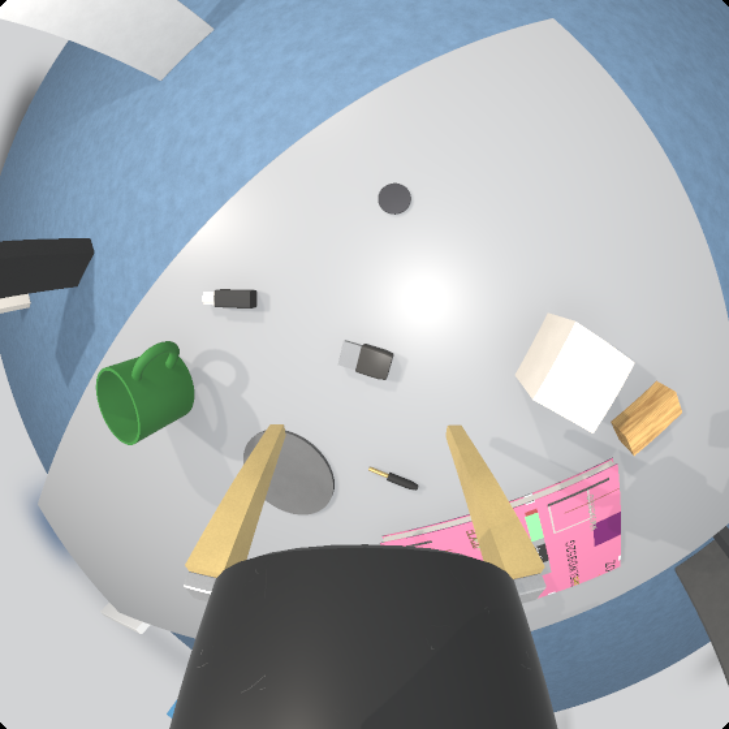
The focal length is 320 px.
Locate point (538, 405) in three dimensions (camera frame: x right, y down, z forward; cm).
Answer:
(13.4, 3.2, 21.9)

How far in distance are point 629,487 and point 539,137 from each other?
31.3 centimetres

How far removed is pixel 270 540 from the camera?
1.074ft

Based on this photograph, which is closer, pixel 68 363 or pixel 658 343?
pixel 658 343

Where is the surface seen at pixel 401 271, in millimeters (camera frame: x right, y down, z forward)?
(27, -67, 221)

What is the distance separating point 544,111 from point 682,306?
19.3 centimetres

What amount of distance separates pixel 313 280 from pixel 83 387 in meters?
2.202

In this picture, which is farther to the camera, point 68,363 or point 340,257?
point 68,363

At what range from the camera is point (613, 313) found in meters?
0.187

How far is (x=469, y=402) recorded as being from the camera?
0.232 metres

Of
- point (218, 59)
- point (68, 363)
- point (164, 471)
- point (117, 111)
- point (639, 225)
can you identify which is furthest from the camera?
point (68, 363)

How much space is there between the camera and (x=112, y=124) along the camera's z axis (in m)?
1.009

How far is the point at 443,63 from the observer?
167 millimetres

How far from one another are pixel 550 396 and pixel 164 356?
0.332m

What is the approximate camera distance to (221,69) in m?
0.832

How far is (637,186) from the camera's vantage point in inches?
6.11

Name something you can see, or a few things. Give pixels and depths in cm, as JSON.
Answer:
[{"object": "mug", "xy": [147, 392], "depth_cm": 23.6}, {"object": "plug", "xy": [366, 359], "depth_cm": 23.3}, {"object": "cube", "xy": [573, 371], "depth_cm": 15.9}, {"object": "coaster", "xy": [298, 475], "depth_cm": 28.3}, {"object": "coin", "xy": [395, 198], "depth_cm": 20.6}, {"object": "block", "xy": [647, 417], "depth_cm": 17.1}]

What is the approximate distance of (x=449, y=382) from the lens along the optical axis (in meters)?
0.232
